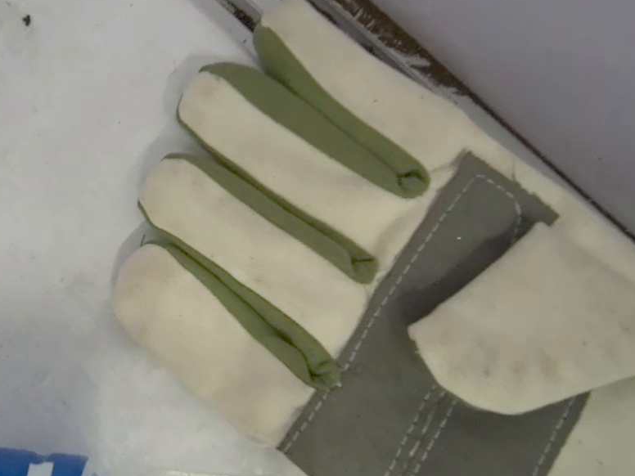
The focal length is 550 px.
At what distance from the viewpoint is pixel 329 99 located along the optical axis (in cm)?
21.6

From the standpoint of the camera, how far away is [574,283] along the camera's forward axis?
22.3 centimetres

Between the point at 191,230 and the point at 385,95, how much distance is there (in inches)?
3.39

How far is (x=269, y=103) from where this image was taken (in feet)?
0.686

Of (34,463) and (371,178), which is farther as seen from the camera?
(371,178)

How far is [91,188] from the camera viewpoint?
0.652 feet

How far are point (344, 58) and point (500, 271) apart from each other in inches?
3.48

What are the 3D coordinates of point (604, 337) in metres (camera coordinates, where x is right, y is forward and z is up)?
(0.087, 0.221, -0.031)

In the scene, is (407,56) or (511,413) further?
(407,56)

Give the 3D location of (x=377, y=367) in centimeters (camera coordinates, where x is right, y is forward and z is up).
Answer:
(1.8, 20.4, -4.1)

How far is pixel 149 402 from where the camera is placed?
19.3 cm

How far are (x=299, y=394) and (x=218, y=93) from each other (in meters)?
0.104

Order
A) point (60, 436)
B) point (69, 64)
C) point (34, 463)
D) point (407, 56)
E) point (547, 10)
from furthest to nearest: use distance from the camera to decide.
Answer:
1. point (407, 56)
2. point (547, 10)
3. point (69, 64)
4. point (60, 436)
5. point (34, 463)

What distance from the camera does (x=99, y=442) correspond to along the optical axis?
18.6cm

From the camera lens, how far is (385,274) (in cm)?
20.9

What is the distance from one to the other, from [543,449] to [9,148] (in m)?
0.214

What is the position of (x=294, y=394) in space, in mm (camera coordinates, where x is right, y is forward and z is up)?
(-9, 195, -50)

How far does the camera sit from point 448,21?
260 millimetres

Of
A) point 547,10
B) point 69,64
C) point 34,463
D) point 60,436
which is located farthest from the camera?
point 547,10

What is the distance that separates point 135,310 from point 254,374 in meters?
0.047

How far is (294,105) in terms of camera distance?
8.33 inches

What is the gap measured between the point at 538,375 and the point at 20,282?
0.178 meters
